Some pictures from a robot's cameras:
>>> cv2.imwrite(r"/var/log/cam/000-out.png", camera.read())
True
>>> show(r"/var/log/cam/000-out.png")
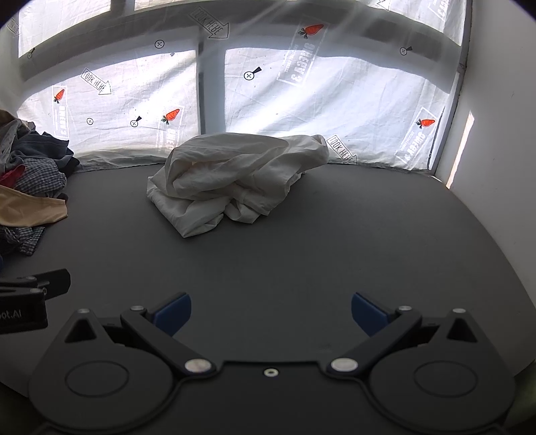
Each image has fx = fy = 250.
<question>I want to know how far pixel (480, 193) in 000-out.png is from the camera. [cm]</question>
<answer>59.5cm.</answer>
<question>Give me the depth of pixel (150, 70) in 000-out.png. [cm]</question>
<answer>55.4cm.</answer>
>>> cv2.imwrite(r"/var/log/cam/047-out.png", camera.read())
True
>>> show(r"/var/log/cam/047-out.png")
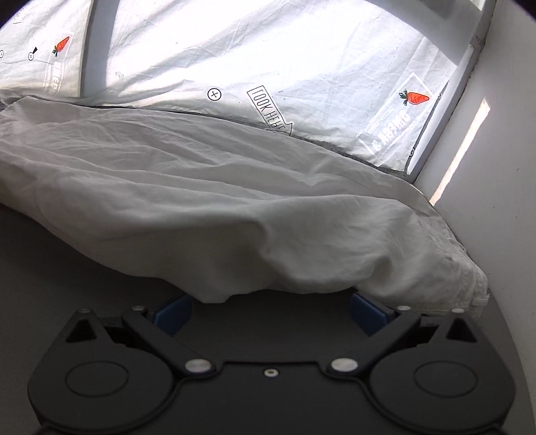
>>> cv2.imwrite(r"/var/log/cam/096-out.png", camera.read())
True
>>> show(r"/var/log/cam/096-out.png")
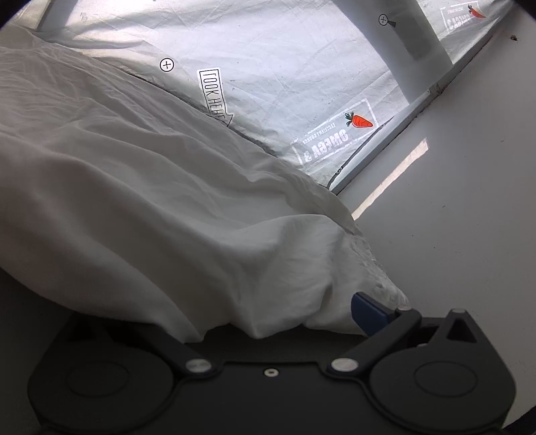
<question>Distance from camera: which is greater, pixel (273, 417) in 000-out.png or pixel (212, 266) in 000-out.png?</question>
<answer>Pixel (212, 266) in 000-out.png.</answer>
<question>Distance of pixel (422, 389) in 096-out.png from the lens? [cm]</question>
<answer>4.1cm.</answer>
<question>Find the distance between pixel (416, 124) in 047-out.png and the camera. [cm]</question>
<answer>48.1cm.</answer>
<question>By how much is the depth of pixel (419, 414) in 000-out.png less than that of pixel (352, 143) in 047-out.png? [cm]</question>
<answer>49.5cm.</answer>
